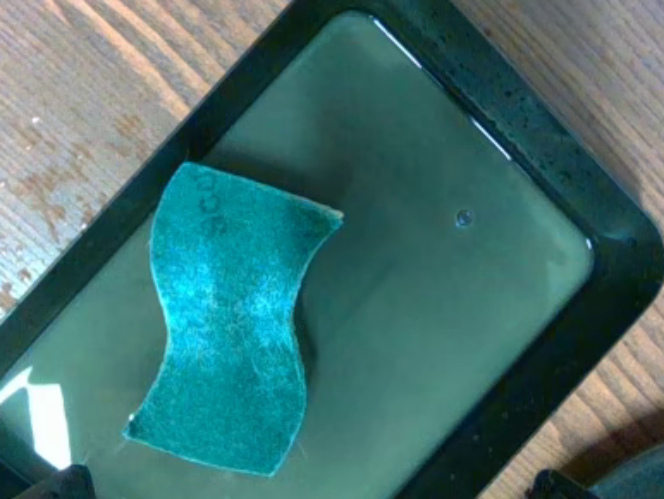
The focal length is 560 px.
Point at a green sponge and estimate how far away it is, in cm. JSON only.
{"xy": [226, 317], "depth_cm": 22.3}
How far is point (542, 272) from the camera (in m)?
0.269
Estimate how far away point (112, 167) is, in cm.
24.1
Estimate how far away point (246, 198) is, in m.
0.217
